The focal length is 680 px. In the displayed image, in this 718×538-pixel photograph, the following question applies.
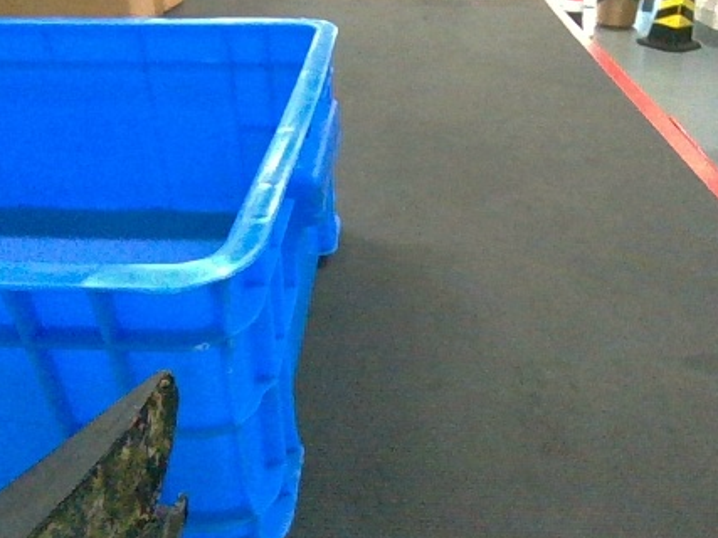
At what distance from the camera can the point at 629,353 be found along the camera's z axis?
43.9 centimetres

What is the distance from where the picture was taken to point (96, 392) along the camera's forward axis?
0.824 feet

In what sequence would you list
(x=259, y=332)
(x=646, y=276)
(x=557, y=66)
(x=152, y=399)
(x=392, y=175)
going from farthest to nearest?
(x=557, y=66)
(x=392, y=175)
(x=646, y=276)
(x=259, y=332)
(x=152, y=399)

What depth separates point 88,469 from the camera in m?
0.08

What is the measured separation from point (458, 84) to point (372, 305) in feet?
1.75

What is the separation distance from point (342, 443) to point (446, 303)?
0.15m

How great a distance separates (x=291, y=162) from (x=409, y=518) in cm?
18.5

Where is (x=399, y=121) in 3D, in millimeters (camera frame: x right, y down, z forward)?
(49, -180, 808)

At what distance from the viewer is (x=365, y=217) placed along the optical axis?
599 millimetres

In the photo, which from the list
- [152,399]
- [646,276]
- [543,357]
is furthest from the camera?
[646,276]

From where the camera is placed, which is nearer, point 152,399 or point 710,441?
point 152,399

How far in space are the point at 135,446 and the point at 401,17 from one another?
4.128 ft

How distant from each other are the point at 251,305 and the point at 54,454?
0.555 feet

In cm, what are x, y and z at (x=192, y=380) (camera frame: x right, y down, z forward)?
(-6.1, 4.1, 24.9)

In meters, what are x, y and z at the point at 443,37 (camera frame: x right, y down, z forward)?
(0.143, -0.395, 1.120)

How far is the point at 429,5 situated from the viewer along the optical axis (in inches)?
52.28

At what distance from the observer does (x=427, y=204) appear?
62.4cm

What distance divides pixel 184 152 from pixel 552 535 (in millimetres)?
382

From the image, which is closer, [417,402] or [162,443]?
[162,443]

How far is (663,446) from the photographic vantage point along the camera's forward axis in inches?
14.59

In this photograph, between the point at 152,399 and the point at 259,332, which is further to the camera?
the point at 259,332

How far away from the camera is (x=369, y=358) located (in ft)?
1.44

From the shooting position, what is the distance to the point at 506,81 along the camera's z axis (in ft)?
3.06
